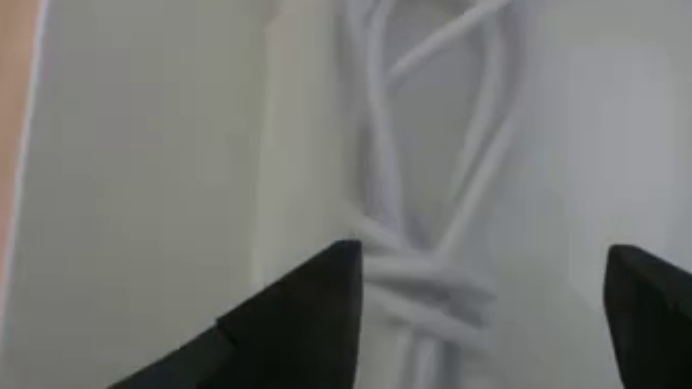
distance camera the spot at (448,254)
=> The spot at (448,254) sits about 6.5 in away.
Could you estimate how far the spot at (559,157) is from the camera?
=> The spot at (559,157) sits about 6.5 in away.
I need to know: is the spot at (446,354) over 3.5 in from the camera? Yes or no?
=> Yes
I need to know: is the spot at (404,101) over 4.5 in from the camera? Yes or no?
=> Yes
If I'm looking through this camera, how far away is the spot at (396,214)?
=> Maybe 6.6 in.
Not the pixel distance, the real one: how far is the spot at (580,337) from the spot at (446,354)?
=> Around 1.3 in.
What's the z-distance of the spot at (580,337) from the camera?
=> I'd say 6.1 in.
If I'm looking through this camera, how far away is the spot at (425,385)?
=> Approximately 6.3 in.
